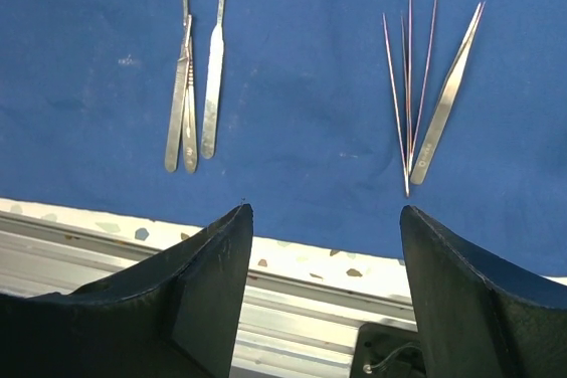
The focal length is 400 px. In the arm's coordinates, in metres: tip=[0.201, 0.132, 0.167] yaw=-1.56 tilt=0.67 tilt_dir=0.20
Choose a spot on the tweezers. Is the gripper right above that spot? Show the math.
Tweezers: at (444, 96)
Spot straight below the gripper: (358, 146)
Offset right in the image ≈ 0.060 m
Offset up in the image ≈ 0.038 m
Image right, in the arm's axes = (cos(yaw), sin(yaw)) = (cos(-1.56), sin(-1.56)) = (0.011, -1.000)
Image up, in the arm's axes = (-sin(yaw), cos(yaw)) = (1.000, 0.011)
Move = offset right * image right + offset up * image up = 0.060 * (0.011, -1.000) + 0.038 * (1.000, 0.011) = (0.039, -0.060) m
Target = tip + move = (0.201, 0.132) + (0.039, -0.060) = (0.240, 0.072) m
Length of the move = sqrt(0.039^2 + (-0.060)^2) = 0.072 m
Lined up (within 0.02 m)? 0.072 >= 0.02, so no
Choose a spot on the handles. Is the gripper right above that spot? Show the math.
Handles: at (212, 81)
Spot straight below the gripper: (358, 146)
Offset right in the image ≈ -0.110 m
Offset up in the image ≈ 0.047 m
Image right, in the arm's axes = (cos(yaw), sin(yaw)) = (cos(-1.56), sin(-1.56)) = (0.011, -1.000)
Image up, in the arm's axes = (-sin(yaw), cos(yaw)) = (1.000, 0.011)
Move = offset right * image right + offset up * image up = -0.110 * (0.011, -1.000) + 0.047 * (1.000, 0.011) = (0.046, 0.111) m
Target = tip + move = (0.201, 0.132) + (0.046, 0.111) = (0.247, 0.243) m
Length of the move = sqrt(0.046^2 + 0.111^2) = 0.120 m
Lined up (within 0.02 m)? 0.120 >= 0.02, so no
